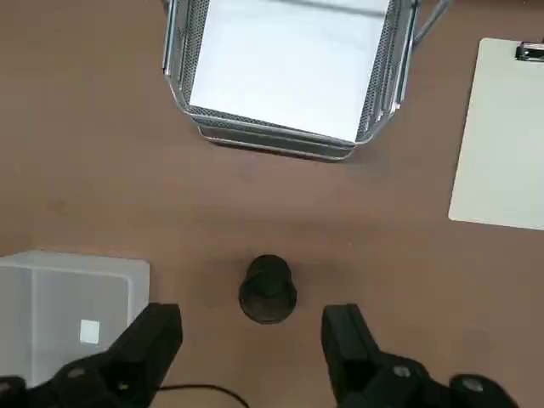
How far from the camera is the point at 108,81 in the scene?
0.558m

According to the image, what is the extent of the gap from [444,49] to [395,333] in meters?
0.512

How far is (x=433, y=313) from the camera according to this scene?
61.0 cm

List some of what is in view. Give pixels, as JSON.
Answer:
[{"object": "small black mesh cup", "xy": [268, 288]}]

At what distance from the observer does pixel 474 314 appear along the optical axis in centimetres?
61.1

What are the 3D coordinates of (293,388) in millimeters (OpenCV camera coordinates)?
(37, 351, 632)

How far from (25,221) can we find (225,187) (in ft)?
1.219

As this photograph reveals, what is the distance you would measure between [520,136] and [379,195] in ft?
0.862

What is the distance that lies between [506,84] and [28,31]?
810 mm

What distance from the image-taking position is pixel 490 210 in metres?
0.583

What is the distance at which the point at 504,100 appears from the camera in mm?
557

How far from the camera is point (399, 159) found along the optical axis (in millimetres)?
573

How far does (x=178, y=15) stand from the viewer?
375mm

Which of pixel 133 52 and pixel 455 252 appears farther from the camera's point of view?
pixel 455 252

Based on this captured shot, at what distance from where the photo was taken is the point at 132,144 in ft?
1.877

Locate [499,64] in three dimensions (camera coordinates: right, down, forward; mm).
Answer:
(379, -242, 549)

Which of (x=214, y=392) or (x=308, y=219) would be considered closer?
(x=308, y=219)

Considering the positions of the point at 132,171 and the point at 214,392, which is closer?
the point at 132,171
